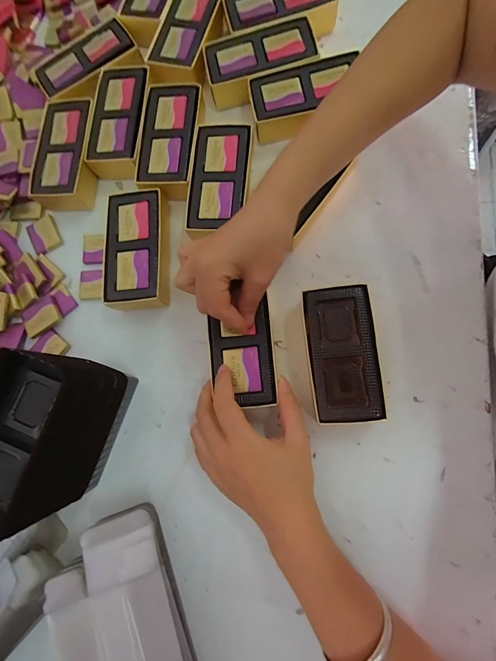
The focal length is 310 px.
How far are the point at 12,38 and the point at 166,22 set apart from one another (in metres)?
0.22

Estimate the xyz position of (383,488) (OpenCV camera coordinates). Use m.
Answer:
(0.117, 0.137, 0.266)

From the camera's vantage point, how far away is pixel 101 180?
0.35m

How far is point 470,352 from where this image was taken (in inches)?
10.83

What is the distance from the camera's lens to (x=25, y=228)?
348 millimetres

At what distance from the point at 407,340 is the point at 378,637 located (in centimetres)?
21.8

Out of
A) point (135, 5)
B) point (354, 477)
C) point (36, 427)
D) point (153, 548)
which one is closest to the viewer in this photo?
point (36, 427)

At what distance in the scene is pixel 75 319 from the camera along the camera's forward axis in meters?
0.33

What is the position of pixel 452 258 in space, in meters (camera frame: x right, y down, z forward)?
(0.192, -0.068, 0.291)

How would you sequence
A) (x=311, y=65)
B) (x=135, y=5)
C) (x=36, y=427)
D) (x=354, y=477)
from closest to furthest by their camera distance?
1. (x=36, y=427)
2. (x=354, y=477)
3. (x=311, y=65)
4. (x=135, y=5)

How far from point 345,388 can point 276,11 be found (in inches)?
15.54

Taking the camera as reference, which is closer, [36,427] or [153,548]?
[36,427]

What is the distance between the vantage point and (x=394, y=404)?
0.903 ft

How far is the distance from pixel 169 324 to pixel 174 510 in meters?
0.17

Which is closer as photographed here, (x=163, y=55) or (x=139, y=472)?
(x=139, y=472)

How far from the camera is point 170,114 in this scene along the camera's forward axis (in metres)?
0.32

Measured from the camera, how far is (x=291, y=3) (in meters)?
0.33

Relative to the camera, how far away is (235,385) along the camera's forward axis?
0.873 ft

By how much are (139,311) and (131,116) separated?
0.680 feet

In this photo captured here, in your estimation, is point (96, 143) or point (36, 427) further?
point (96, 143)

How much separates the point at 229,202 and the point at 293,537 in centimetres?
28.7

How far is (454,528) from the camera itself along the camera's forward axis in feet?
0.83

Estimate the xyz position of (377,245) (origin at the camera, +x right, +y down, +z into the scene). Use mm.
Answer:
(127, -84, 304)
